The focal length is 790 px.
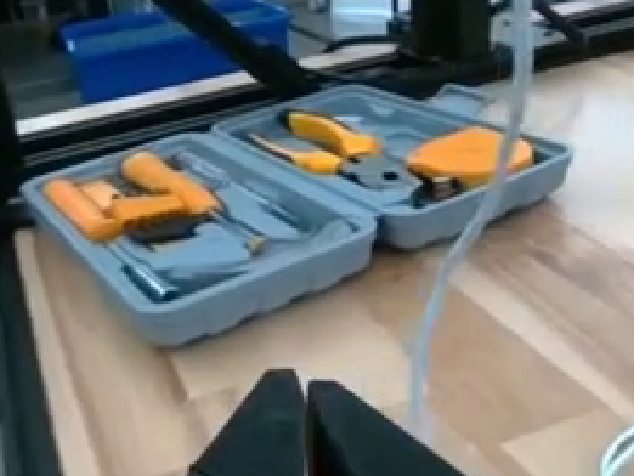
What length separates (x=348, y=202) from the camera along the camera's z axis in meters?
0.39

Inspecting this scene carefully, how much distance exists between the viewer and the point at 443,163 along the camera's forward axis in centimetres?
42.0

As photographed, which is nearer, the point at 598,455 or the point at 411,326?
the point at 598,455

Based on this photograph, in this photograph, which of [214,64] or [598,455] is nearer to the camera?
[598,455]

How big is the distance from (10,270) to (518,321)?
0.853 feet

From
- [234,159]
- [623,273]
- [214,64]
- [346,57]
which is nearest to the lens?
[623,273]

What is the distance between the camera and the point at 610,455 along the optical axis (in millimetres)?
258

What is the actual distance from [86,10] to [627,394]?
2.90 meters

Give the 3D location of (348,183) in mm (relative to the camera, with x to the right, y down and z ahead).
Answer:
(15, -29, 428)

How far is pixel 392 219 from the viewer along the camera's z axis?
37.4 cm

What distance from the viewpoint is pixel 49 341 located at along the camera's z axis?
342mm

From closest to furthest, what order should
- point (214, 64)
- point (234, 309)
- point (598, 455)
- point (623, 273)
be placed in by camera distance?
point (598, 455), point (234, 309), point (623, 273), point (214, 64)

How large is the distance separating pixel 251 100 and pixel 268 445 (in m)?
0.52

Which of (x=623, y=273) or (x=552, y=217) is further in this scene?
(x=552, y=217)

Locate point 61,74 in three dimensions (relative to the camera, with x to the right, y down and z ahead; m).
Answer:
(-0.876, -0.559, 2.628)

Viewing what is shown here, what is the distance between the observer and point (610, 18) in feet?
2.32

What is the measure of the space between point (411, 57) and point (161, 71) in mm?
1352

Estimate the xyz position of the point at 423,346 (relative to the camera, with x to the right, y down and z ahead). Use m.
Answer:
(0.041, 0.043, 0.315)

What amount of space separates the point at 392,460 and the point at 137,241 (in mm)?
319

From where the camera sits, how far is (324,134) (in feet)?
1.62

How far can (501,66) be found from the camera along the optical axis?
618 millimetres

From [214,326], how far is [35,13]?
301.0 centimetres

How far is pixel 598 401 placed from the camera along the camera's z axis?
28.2cm
